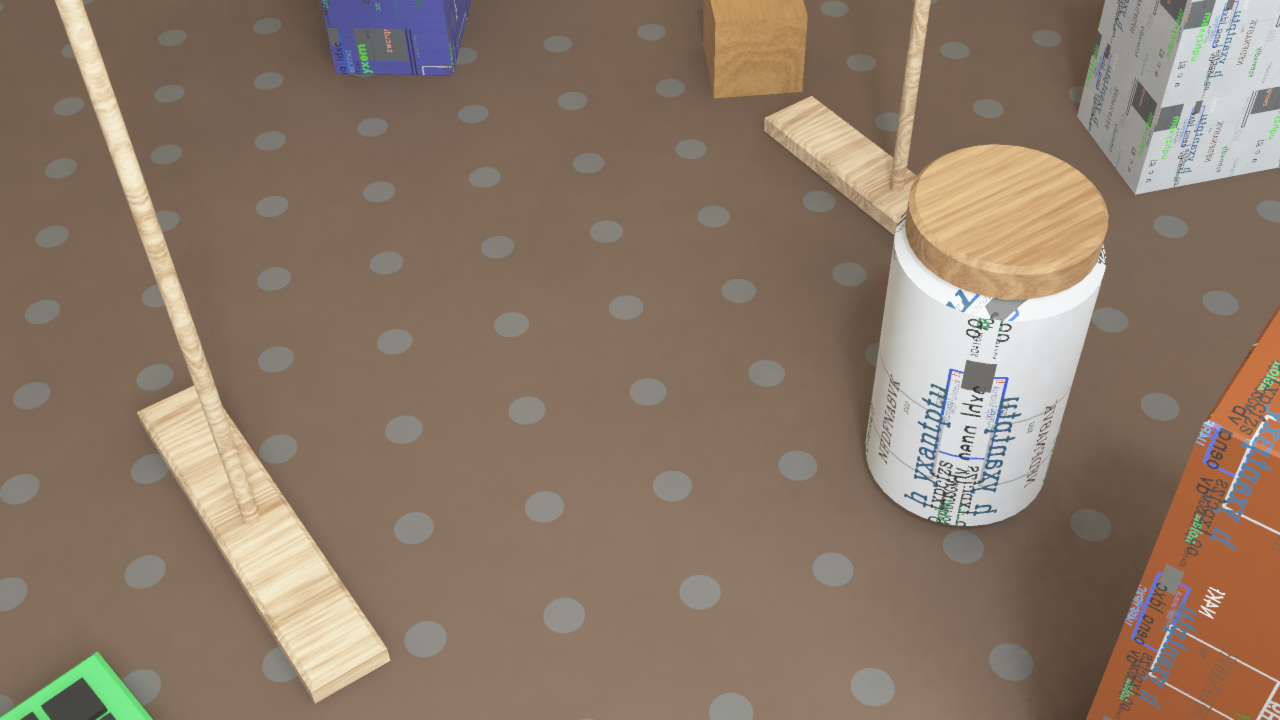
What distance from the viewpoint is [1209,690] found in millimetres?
395

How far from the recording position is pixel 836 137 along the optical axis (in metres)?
0.71

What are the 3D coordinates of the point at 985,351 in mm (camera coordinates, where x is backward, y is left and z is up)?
(-491, -115, 3)

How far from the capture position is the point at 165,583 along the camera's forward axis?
557 mm

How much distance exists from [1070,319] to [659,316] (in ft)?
0.69

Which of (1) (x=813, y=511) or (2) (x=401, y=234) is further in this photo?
(2) (x=401, y=234)

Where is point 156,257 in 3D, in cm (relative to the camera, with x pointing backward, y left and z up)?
(-45.9, 15.1, 3.2)

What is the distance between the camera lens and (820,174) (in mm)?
709

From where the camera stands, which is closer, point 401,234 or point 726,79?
point 401,234

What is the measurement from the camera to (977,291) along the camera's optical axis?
47.7 centimetres

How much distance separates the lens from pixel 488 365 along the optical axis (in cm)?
63.1

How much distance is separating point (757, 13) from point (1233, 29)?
220 millimetres

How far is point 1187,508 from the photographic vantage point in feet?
1.18

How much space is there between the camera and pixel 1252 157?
0.70m

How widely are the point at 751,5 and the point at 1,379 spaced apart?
391mm

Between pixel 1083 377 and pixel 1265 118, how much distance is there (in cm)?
16.9

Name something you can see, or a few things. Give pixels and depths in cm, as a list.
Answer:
- cube (754, 46): 73.5 cm

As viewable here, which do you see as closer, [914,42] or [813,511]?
[813,511]
